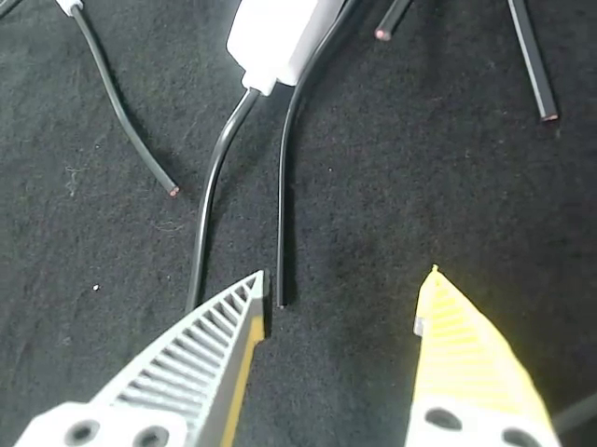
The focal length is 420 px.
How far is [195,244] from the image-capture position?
16.3cm

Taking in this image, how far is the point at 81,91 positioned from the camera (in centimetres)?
20.0

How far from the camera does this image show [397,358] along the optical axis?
0.133 metres

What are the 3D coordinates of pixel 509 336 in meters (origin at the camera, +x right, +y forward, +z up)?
(0.064, 0.123, -0.034)

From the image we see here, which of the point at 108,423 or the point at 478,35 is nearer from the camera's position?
the point at 108,423

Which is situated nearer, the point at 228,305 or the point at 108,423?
the point at 108,423

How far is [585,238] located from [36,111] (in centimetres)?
23.3

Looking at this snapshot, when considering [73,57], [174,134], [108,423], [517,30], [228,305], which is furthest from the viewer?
[73,57]

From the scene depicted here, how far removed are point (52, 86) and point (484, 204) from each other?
0.200 m

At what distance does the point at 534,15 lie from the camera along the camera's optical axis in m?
0.134

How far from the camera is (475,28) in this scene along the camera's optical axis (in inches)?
5.51

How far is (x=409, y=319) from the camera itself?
0.438ft

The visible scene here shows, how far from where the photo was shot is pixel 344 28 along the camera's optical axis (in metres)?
0.156

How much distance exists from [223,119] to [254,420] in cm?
11.2

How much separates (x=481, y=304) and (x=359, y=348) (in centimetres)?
4.0

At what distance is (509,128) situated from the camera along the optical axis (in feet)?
0.432

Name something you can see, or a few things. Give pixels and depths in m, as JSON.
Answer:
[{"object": "outlet socket", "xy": [277, 35], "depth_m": 0.144}]

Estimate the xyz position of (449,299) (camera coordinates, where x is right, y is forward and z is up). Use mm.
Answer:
(40, 105, -20)
